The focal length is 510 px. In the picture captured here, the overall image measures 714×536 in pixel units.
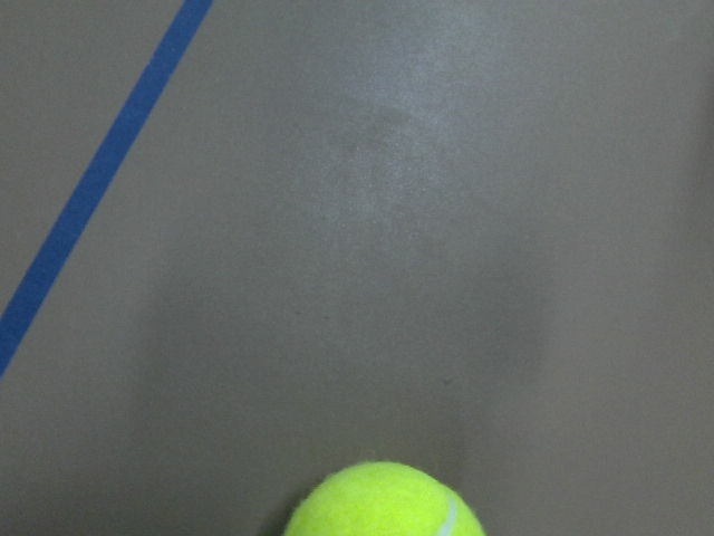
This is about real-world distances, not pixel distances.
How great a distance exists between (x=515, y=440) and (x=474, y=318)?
5.1cm

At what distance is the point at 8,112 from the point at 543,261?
0.217 metres

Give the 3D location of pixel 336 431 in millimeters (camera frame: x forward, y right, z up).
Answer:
(194, -8, -62)

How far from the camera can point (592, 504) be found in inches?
8.25

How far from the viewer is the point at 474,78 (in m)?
0.226

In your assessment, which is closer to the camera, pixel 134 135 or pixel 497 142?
pixel 134 135

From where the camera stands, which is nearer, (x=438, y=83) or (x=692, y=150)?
(x=438, y=83)

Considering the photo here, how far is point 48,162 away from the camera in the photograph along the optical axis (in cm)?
18.7

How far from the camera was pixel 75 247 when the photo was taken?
0.607 feet

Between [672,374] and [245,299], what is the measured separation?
0.186 m

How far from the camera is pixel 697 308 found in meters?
0.232

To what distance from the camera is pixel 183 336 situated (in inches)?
7.40

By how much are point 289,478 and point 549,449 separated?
0.345ft

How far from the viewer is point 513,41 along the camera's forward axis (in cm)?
23.3

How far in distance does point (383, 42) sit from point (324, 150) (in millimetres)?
56

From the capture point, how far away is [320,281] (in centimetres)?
20.0

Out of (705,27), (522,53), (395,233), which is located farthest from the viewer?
(705,27)

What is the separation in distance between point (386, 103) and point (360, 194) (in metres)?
0.042

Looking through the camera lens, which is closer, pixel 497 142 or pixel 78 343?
pixel 78 343

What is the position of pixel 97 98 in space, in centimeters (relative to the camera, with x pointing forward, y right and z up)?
(19.4, -9.8, 6.3)

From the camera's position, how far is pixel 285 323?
0.642 feet

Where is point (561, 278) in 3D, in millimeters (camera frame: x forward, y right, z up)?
(221, 88, -5)

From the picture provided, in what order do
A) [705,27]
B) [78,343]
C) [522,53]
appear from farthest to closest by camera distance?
[705,27] → [522,53] → [78,343]
